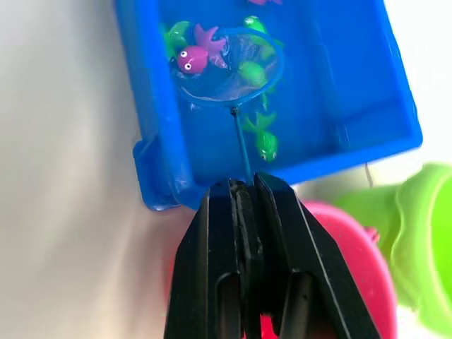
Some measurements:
Width of the pink fish please. [centimetres]

2.2

What's the camera depth reading for the pink fish? [centimetres]

19.8

